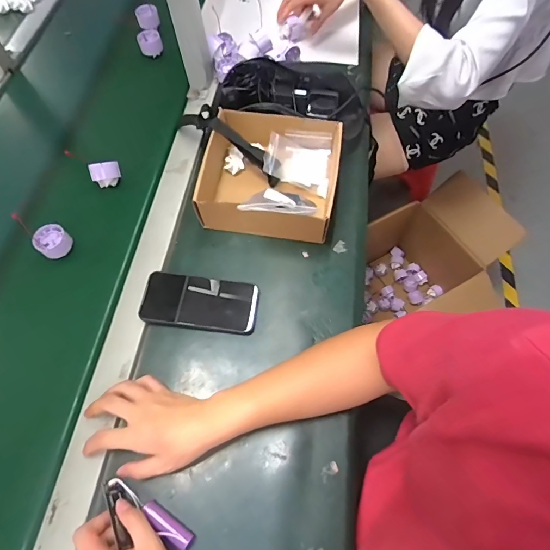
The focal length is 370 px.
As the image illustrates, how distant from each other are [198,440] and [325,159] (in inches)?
19.21

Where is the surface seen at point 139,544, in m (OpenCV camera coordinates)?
(-0.141, 0.280, 0.389)

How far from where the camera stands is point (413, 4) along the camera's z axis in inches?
33.14

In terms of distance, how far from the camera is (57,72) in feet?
2.717

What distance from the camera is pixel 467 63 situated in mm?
601

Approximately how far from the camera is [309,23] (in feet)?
2.577

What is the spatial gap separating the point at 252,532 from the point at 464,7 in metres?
0.913

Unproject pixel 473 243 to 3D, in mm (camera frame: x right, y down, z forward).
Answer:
(556, -87, 1048)

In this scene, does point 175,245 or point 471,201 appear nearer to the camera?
point 175,245

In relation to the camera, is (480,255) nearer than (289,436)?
No

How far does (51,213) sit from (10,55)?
0.451 metres

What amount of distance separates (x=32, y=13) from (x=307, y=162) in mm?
763

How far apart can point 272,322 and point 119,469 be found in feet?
0.853

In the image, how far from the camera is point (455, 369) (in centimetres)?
28.1

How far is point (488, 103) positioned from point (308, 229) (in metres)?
0.615

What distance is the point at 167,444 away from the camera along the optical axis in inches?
16.60

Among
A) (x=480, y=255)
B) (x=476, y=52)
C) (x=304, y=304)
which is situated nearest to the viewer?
(x=304, y=304)

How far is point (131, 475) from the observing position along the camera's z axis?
0.435m

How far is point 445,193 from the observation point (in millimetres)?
1075

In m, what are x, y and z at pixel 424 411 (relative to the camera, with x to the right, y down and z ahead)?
(0.139, 0.126, 0.347)

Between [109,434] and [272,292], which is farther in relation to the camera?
[272,292]

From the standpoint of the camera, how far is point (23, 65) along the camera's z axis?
801mm

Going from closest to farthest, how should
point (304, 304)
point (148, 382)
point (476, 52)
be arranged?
point (148, 382), point (304, 304), point (476, 52)
